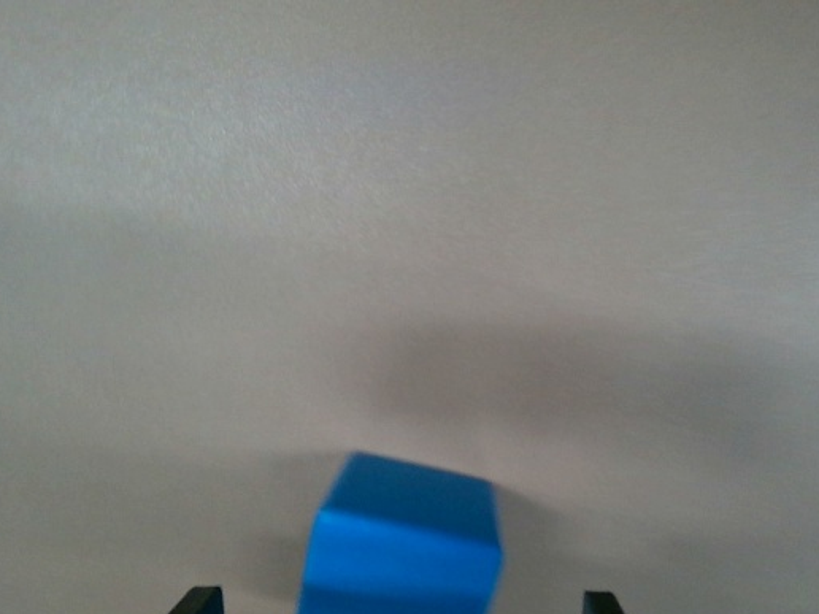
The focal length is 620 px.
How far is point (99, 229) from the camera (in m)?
0.187
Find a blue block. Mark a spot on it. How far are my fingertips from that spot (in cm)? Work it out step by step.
Where the fingertips would meet: at (409, 606), depth ~ 16.4 cm
Blue block: at (396, 600), depth ~ 16.2 cm
Ahead = object depth - fingertip depth = 16.2 - 16.4 = -0.2 cm
Right of the fingertips ~ -0.3 cm
Down from the fingertips ~ -0.2 cm
Total distance = sqrt(ahead**2 + right**2 + down**2) = sqrt((-0.2)**2 + (-0.3)**2 + (-0.2)**2) = 0.4 cm
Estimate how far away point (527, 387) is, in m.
0.195
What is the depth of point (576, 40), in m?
0.175
